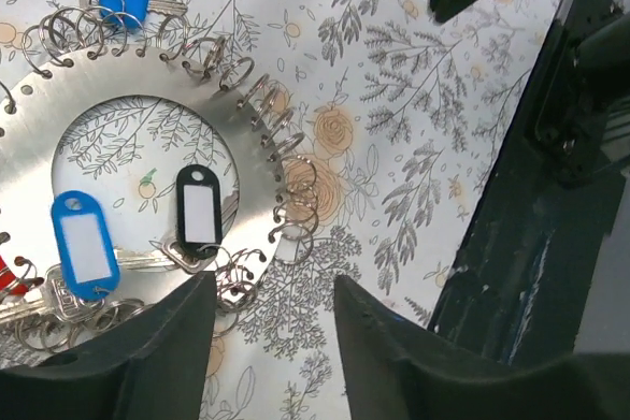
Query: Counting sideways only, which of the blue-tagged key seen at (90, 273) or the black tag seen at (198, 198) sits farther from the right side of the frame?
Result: the blue-tagged key
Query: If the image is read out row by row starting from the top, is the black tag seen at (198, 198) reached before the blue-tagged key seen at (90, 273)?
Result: yes
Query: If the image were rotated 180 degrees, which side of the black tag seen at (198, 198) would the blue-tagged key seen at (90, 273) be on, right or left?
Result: right
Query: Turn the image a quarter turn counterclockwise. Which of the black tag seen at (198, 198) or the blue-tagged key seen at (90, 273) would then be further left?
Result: the black tag
